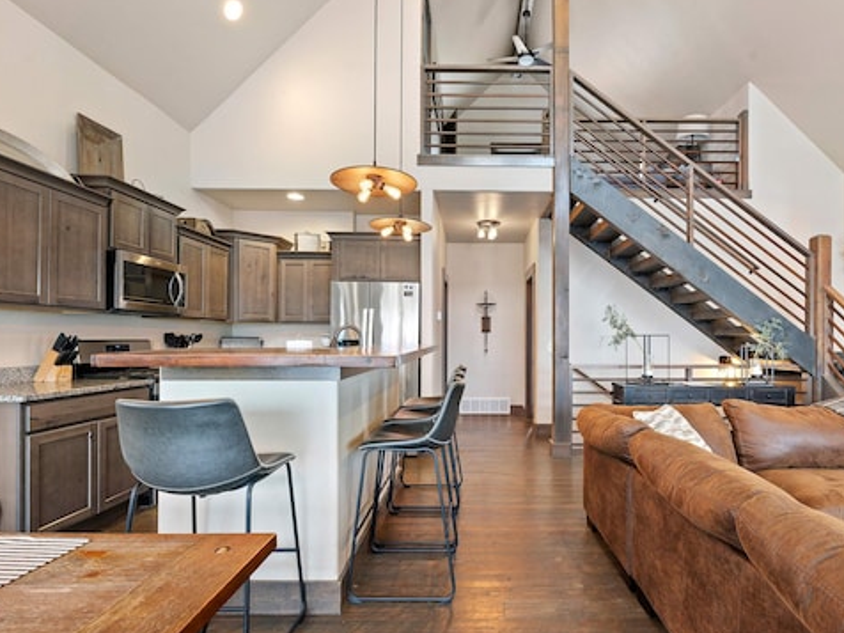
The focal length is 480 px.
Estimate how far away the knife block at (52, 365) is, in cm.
307.8
